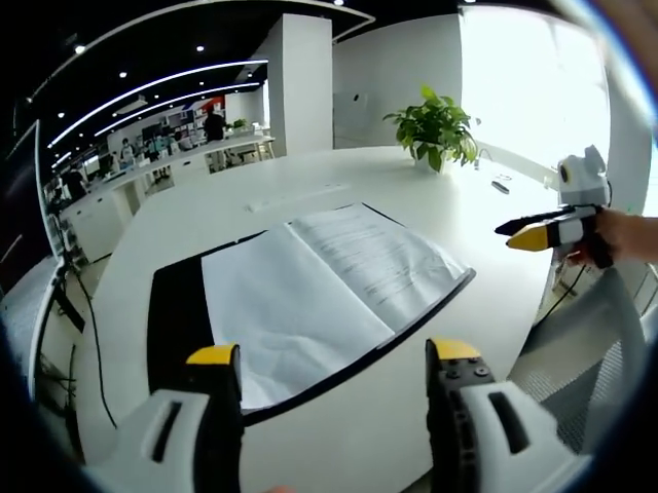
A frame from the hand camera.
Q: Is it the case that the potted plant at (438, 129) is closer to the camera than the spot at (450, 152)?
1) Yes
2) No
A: 1
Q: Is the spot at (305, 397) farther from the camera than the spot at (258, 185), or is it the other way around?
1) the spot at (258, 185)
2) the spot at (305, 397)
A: 1
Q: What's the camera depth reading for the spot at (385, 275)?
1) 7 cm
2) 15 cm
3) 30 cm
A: 3
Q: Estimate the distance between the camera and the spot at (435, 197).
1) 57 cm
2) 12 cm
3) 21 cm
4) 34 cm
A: 1
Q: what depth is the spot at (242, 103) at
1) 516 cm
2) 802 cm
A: 1
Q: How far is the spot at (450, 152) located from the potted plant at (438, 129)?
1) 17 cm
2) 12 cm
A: 1
